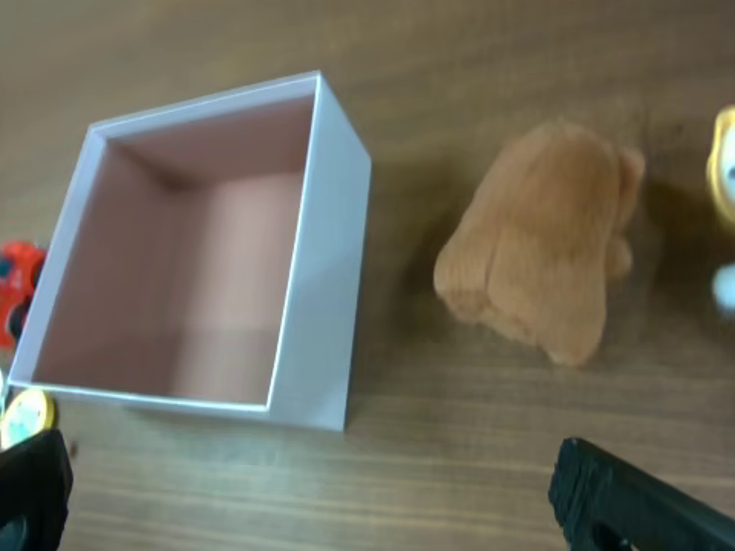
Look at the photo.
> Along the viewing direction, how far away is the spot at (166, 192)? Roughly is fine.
I'd estimate 41cm.
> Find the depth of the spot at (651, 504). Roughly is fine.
The spot at (651, 504) sits about 7cm away.
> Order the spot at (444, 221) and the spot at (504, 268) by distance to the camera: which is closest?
The spot at (504, 268) is closest.
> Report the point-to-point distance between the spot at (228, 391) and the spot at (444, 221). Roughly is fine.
Somewhere around 18cm.
